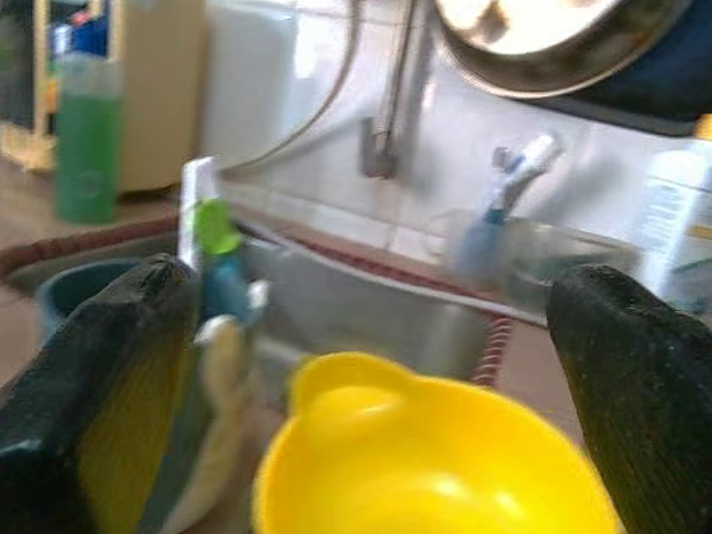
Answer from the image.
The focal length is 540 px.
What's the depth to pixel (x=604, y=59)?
51.2 cm.

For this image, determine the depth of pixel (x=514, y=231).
55.3 cm.

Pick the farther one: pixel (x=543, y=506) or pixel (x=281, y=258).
Pixel (x=281, y=258).

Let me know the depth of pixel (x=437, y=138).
65.3 cm.

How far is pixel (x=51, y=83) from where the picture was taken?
62.7 cm.

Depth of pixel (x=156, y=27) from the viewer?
61.7 cm.

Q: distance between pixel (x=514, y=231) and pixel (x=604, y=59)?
18.2 cm.

